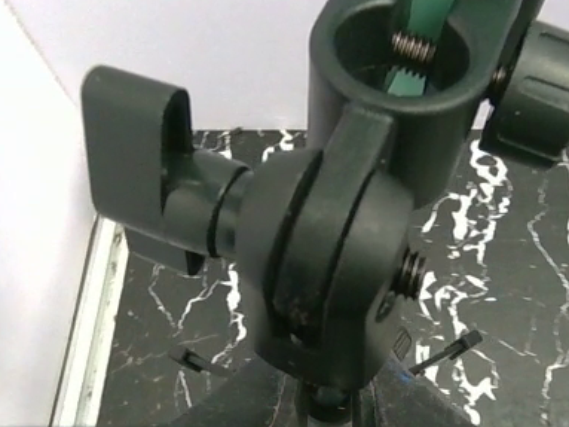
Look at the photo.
Am I right that the spot at pixel column 226, row 292 is closer to the camera than the black mic clip @ column 363, row 192, or not? Reply YES or NO.
=> NO
I need the actual distance from the spot at pixel column 27, row 421 to the black mic clip @ column 363, row 192, not the on-screen one.
=> 40.8 cm
Looking at this photo, is the spot at pixel column 156, row 344 or the spot at pixel column 143, row 206 farther from where the picture was taken?
=> The spot at pixel column 156, row 344
Estimate how far from the lens the spot at pixel column 320, row 411 is.
=> 10.8 cm
How far off is the spot at pixel column 179, row 278 from whoever took this picture?
=> 42.6 cm
Please report the distance between the lens and the spot at pixel column 27, row 421.
=> 39.8 cm
